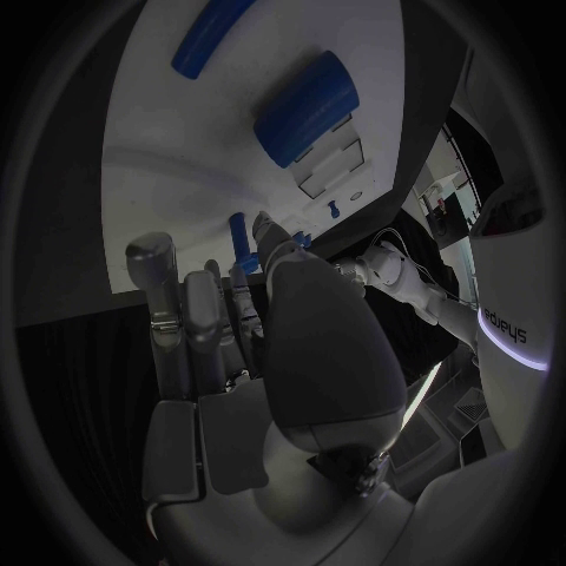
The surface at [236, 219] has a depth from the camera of 16.6 centimeters.
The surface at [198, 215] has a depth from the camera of 14.1 centimeters.
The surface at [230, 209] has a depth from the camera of 15.9 centimeters.
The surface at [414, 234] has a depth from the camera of 115.3 centimeters.
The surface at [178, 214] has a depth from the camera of 12.4 centimeters.
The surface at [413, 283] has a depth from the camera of 39.6 centimeters.
